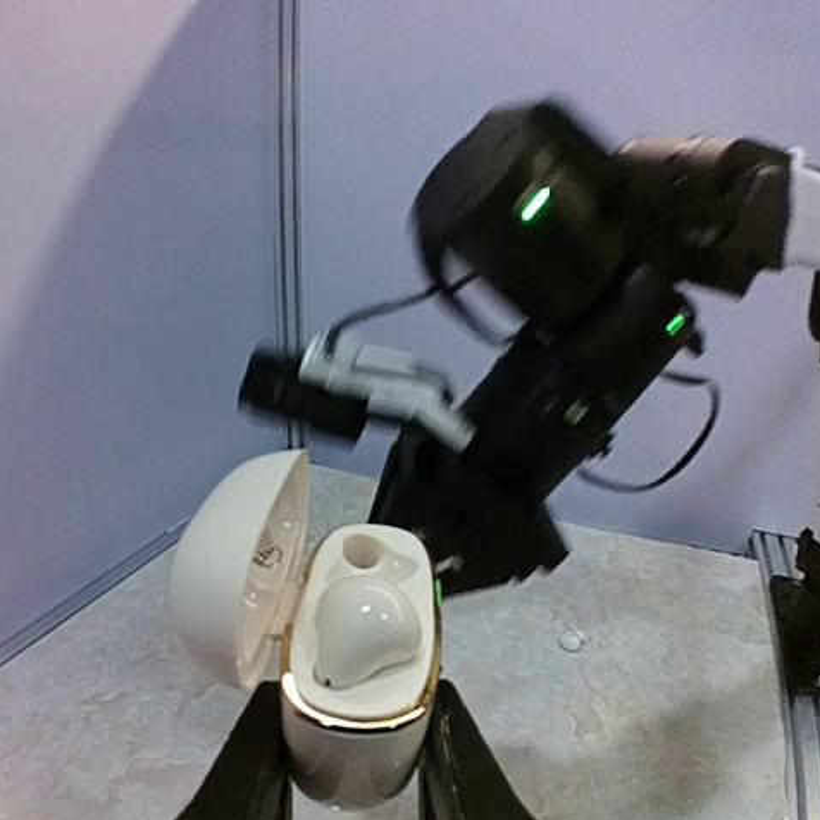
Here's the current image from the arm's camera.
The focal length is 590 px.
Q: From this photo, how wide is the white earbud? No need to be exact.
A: 14 mm
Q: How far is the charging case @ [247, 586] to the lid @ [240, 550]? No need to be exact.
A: 5 mm
